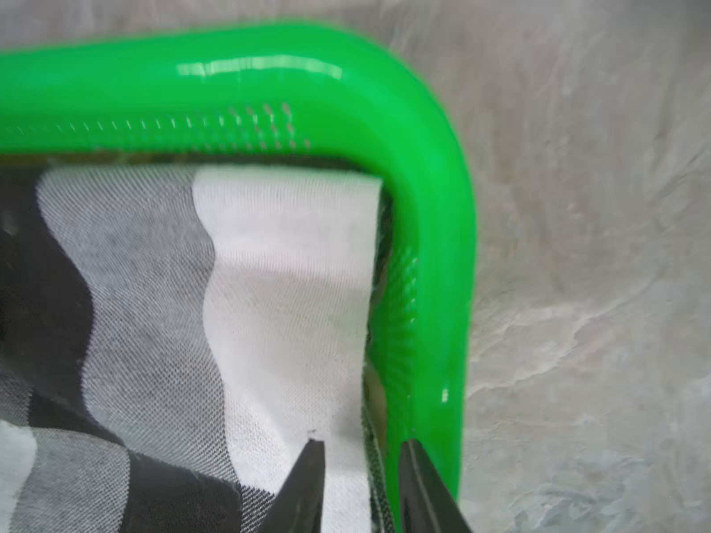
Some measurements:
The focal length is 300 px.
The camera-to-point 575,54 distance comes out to 6.6 inches.
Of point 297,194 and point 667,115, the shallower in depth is point 297,194.
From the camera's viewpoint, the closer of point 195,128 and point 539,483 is point 195,128.
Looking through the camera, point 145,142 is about 5.5 inches away.
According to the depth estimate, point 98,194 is 4.9 inches from the camera.
